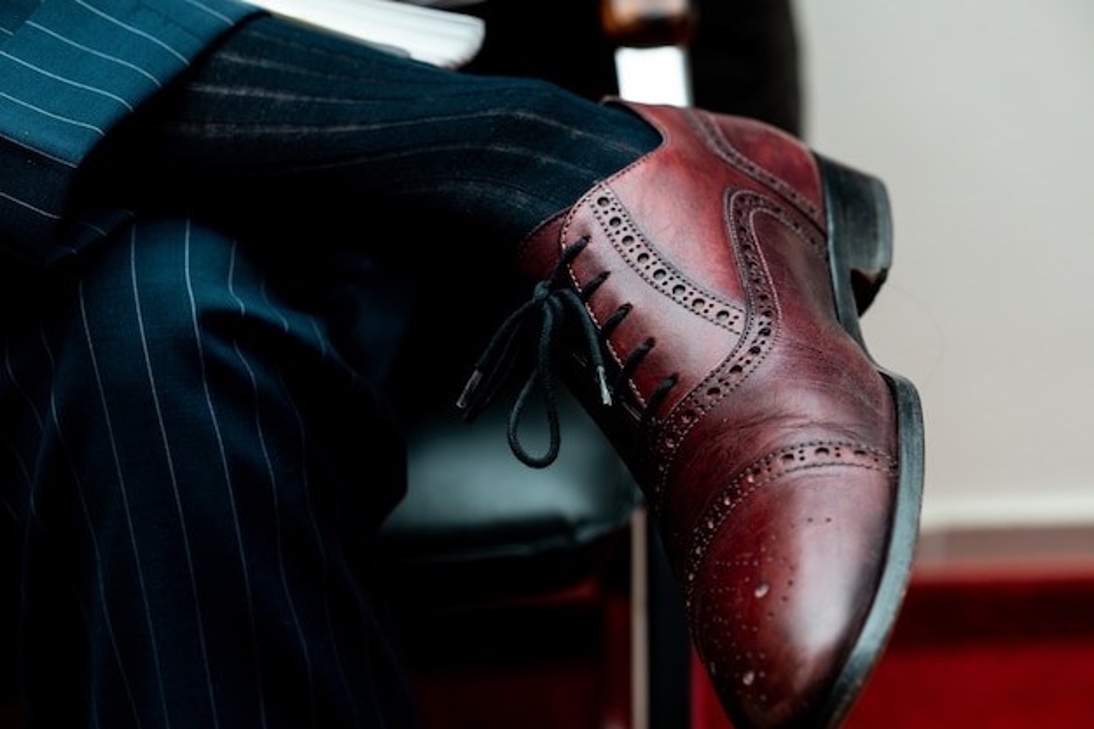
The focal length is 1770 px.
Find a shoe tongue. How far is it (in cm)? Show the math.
Position in the image: (542, 247)
Edge pixels: (528, 275), (567, 208)
Size in pixels = √((567 − 528)² + (275 − 208)²) = 78 px
True size ≈ 2.9 cm
Depth = focal length × true size ÷ size in pixels = 1770 × 2.9 ÷ 78 = 65.8 cm
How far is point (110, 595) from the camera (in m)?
0.640
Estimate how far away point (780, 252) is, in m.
0.681
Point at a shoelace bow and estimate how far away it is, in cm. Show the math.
Position in the image: (540, 373)
Edge pixels: (469, 420), (602, 278)
Size in pixels = √((602 − 469)² + (420 − 278)²) = 195 px
True size ≈ 7.4 cm
Depth = focal length × true size ÷ size in pixels = 1770 × 7.4 ÷ 195 = 67.2 cm
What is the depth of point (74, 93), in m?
0.666
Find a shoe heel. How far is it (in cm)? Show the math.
Position in the image: (857, 238)
Edge pixels: (850, 168), (860, 340)
Size in pixels = √((860 − 850)² + (340 − 168)²) = 172 px
True size ≈ 7.0 cm
Depth = focal length × true size ÷ size in pixels = 1770 × 7.0 ÷ 172 = 72.0 cm
